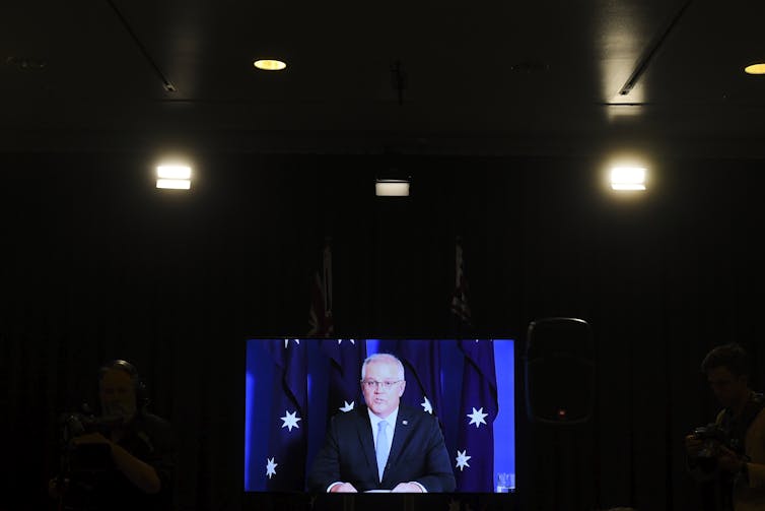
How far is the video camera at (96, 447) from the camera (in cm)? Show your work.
Edges: (82, 407), (82, 476)
True size ≈ 23.5 cm
Apparent size = 476 - 407 = 69 px
Focal length ≈ 1020 px
Distance from the camera = focal length * true size / apparent size = 1020 * 23.5 / 69 = 347.4 cm
